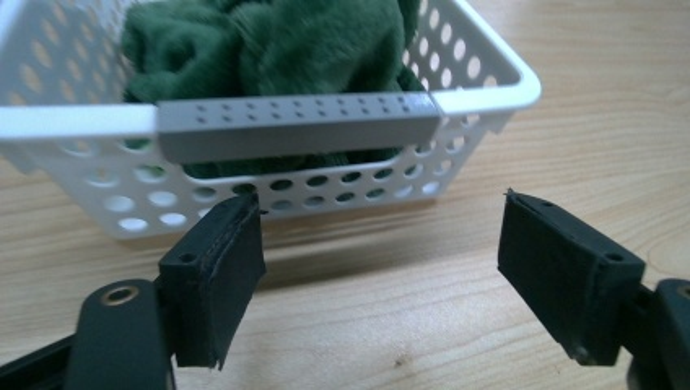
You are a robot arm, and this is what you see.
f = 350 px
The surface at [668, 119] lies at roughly 266 millimeters from the camera.
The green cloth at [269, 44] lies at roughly 113 millimeters from the camera.
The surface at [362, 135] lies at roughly 107 millimeters from the camera.
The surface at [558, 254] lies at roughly 77 millimeters from the camera.
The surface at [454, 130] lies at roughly 133 millimeters from the camera.
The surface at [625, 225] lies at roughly 193 millimeters from the camera.
